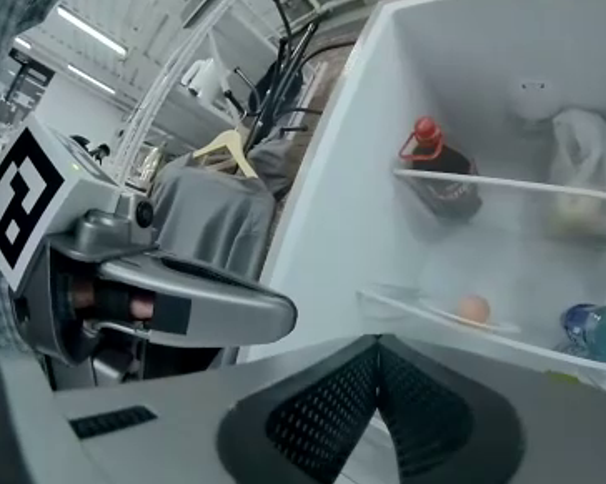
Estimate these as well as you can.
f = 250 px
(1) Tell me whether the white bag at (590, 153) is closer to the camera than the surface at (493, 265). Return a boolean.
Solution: true
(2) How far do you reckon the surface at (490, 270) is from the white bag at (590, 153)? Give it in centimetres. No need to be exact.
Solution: 32 centimetres
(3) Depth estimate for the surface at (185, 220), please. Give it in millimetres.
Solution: 641 millimetres
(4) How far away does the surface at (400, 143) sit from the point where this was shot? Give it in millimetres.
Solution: 374 millimetres
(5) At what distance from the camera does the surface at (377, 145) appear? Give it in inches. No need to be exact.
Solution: 13 inches
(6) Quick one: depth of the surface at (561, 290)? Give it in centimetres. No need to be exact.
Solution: 33 centimetres
